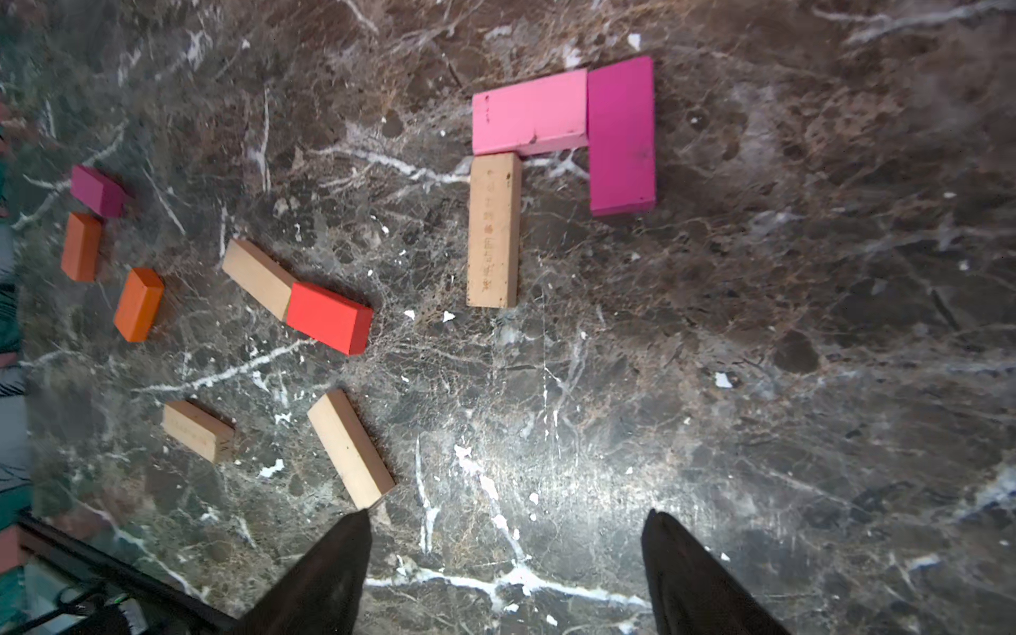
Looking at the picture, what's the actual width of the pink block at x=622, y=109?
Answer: approximately 3 centimetres
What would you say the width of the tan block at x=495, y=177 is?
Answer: approximately 3 centimetres
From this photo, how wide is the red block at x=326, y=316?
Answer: approximately 3 centimetres
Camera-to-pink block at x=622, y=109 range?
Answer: approximately 16 centimetres
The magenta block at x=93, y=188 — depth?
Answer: approximately 34 centimetres
